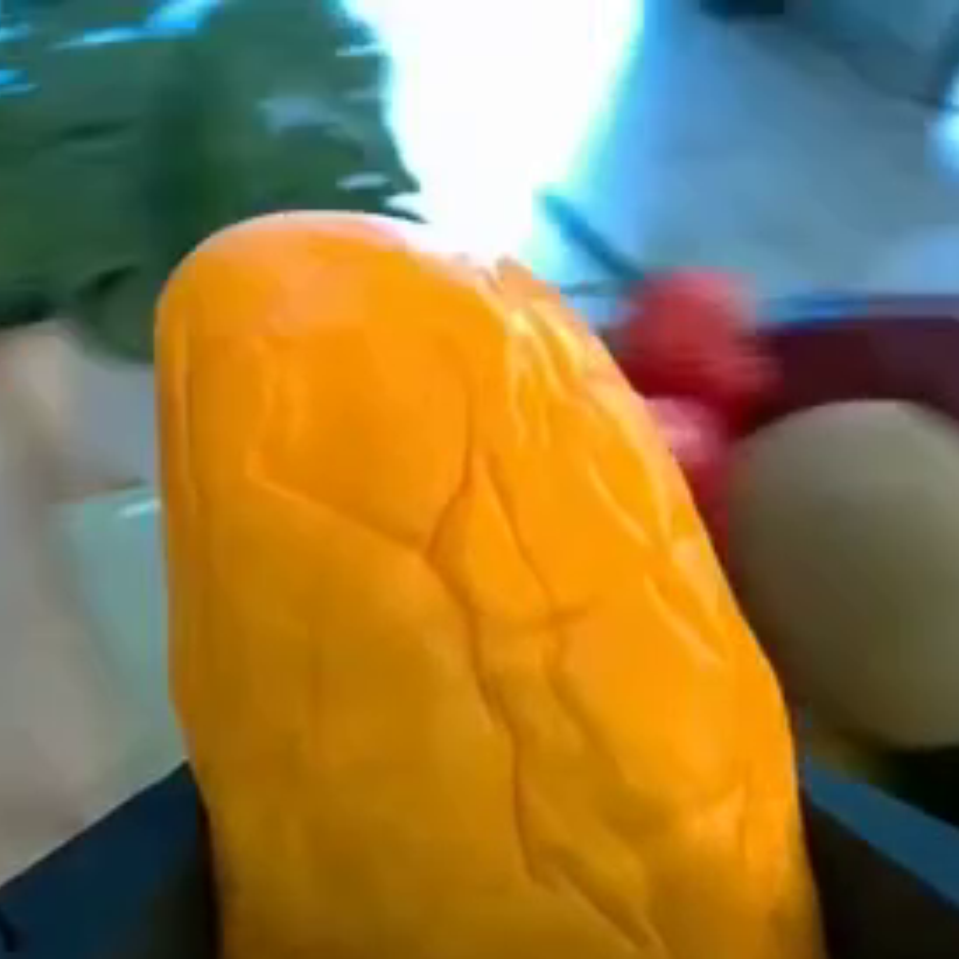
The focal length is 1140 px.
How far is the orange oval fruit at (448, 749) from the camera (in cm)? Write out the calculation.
Real span ≈ 4.7 cm
Opposite edges: (197, 780), (784, 710)
Span in the image = √((784 − 197)² + (780 − 710)²) = 591 px
Depth = focal length × real span ÷ span in the image = 1140 × 4.7 ÷ 591 = 9.1 cm
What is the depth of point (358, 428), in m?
0.090
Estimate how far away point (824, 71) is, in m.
3.070
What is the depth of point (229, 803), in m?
0.089
